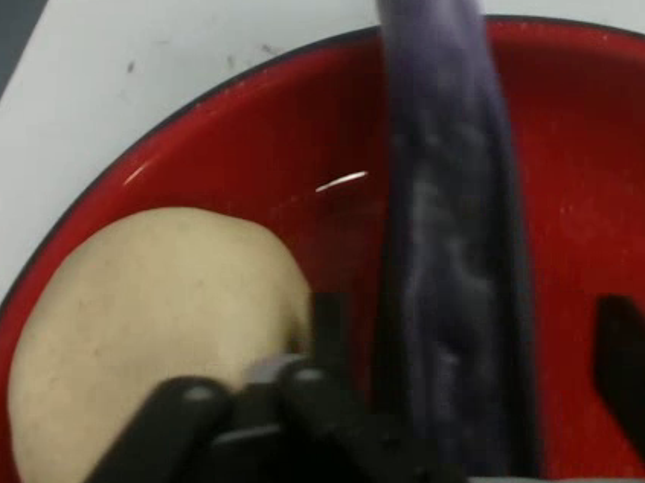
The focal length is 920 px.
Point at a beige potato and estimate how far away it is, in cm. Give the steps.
Position in the image: (157, 337)
Edges: (10, 422), (278, 239)
Size in the image = sqrt((278 - 10)^2 + (422 - 239)^2) = 325 px
Physical size: about 6.9 cm
Depth = focal length * physical size / size in the image = 920 * 6.9 / 325 = 19.5 cm
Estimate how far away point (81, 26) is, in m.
0.309
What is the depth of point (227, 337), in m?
0.185
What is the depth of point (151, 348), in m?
0.187
